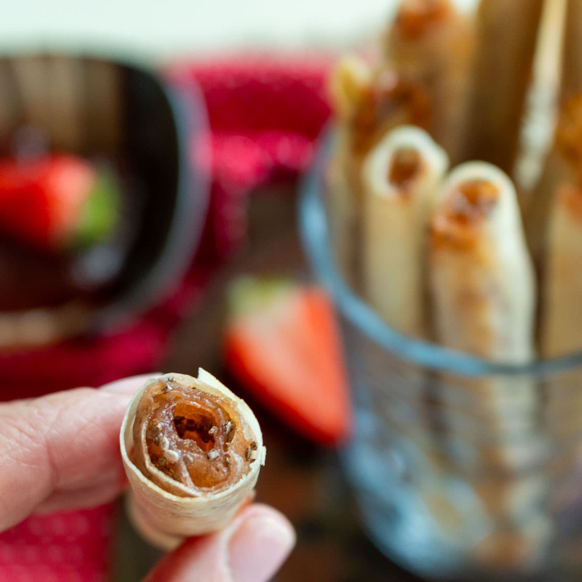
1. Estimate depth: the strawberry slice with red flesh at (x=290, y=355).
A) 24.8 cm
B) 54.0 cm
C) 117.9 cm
A
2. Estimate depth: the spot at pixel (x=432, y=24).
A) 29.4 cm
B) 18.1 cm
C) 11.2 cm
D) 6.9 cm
B
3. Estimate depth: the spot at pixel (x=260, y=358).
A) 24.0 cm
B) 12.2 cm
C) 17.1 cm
A
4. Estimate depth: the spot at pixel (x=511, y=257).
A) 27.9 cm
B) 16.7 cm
B
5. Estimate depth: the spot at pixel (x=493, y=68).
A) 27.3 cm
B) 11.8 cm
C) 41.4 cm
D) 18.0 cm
D
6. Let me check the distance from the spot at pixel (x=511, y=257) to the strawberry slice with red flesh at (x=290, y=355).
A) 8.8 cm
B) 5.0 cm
A
